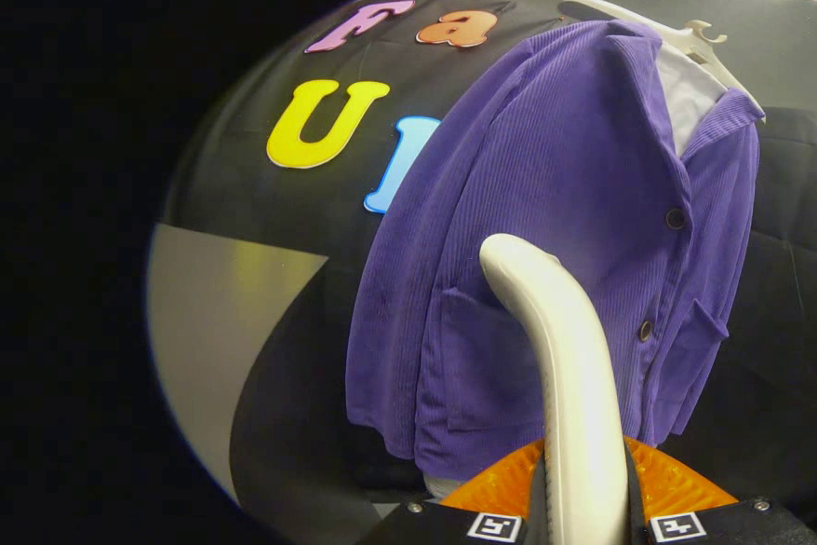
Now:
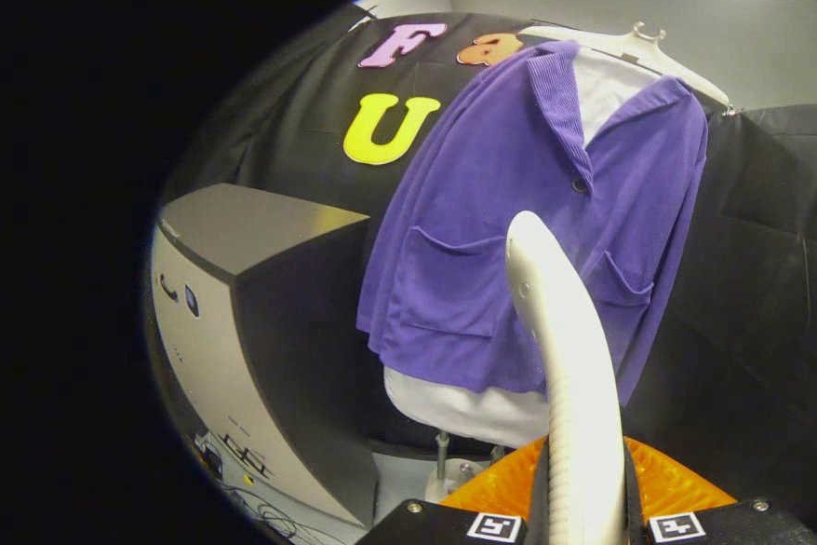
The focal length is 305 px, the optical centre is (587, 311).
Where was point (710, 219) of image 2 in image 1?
hidden
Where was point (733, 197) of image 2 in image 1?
hidden
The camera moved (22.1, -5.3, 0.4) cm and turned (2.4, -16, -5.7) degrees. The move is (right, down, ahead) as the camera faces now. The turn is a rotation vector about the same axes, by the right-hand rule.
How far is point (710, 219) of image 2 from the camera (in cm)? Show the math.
Match in image 1: hidden, so can't triangulate
Depth by eye ≈ 72.4 cm
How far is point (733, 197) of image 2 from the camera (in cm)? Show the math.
Match in image 1: hidden, so can't triangulate
Depth by eye ≈ 66.8 cm
